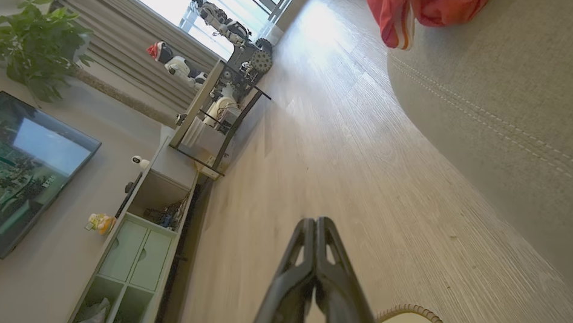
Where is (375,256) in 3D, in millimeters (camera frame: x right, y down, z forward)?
(213, 229, 695)

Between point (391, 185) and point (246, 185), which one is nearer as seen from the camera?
point (391, 185)

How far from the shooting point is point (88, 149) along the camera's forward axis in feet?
8.40

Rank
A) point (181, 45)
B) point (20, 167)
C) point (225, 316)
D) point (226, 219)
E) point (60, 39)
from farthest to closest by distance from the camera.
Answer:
point (181, 45)
point (60, 39)
point (20, 167)
point (226, 219)
point (225, 316)

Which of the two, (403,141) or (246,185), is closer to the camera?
(403,141)

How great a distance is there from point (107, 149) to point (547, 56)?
304.1cm

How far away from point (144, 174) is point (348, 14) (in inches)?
68.54

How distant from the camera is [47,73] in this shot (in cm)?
296.8

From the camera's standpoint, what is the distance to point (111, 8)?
3284mm

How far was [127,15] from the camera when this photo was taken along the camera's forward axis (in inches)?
130.33

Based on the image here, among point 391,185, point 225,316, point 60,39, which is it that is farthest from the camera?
point 60,39

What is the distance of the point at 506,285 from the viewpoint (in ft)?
1.42

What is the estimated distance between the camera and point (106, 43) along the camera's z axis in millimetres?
3379

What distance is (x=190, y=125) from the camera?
251.8 centimetres

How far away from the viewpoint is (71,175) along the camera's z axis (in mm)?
2317

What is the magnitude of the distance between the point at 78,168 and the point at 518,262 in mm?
2766

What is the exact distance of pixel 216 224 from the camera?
1953 mm

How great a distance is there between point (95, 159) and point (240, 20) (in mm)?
2093

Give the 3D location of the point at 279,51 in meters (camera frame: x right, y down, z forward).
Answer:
(-0.062, -1.110, 3.127)

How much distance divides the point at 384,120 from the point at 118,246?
1.56 meters

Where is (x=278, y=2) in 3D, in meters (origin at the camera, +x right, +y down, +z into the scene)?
(-0.084, -1.829, 3.574)

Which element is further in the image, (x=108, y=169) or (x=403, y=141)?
(x=108, y=169)

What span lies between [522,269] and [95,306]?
1.82m
